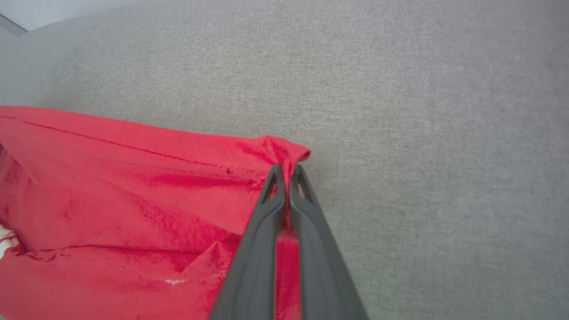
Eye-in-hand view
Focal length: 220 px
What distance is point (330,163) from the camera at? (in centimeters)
16.7 cm
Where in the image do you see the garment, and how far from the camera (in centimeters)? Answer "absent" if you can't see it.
(133,191), 18.9 cm
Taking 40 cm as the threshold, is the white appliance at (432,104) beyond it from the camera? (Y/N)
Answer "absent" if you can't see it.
absent
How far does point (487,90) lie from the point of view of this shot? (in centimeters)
16.3 cm
